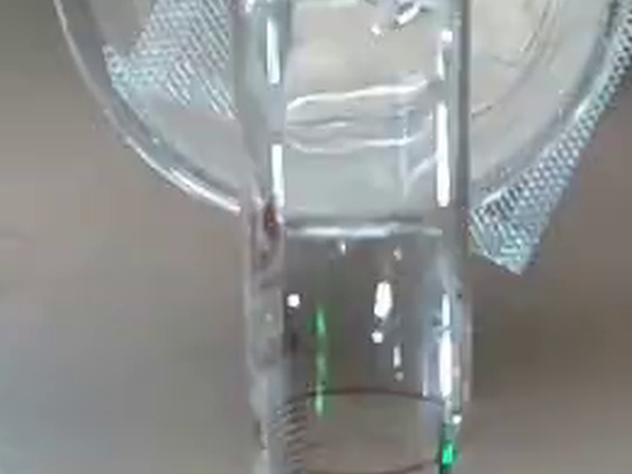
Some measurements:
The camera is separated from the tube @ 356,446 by 0.13 m.
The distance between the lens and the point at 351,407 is 0.13 m.
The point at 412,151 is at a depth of 0.12 m.
